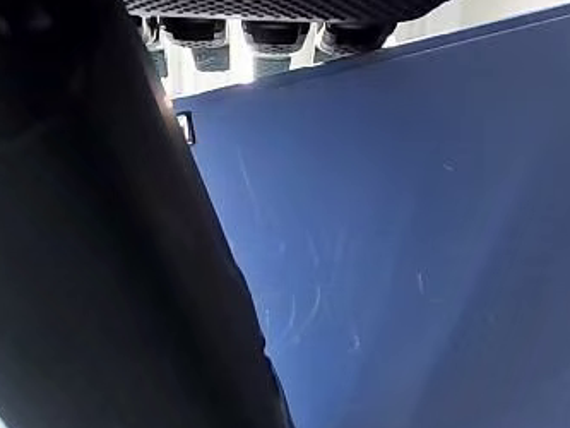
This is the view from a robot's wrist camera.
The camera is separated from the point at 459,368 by 118 mm.
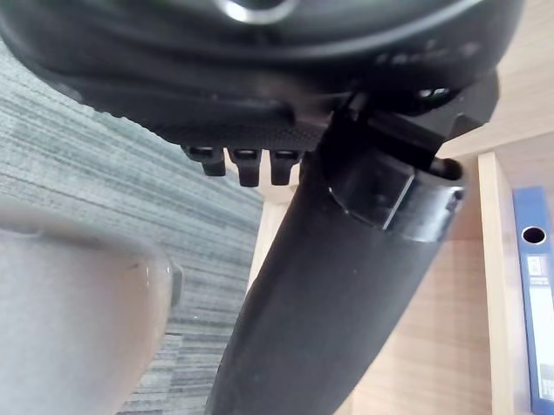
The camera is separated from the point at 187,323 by 498 mm.
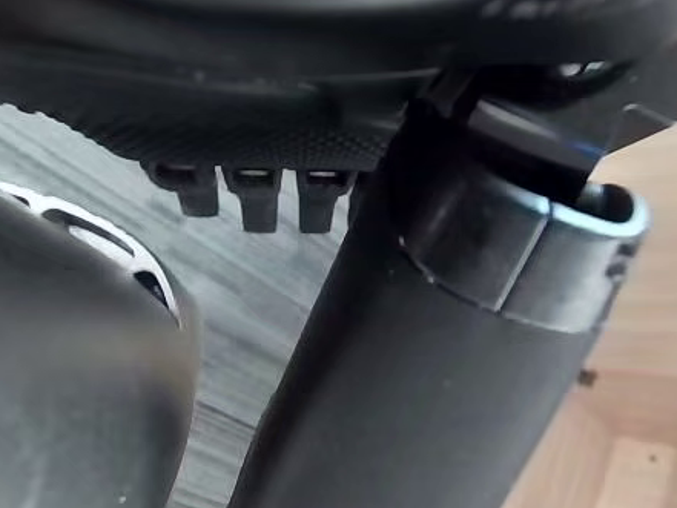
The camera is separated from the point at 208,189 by 124 mm.
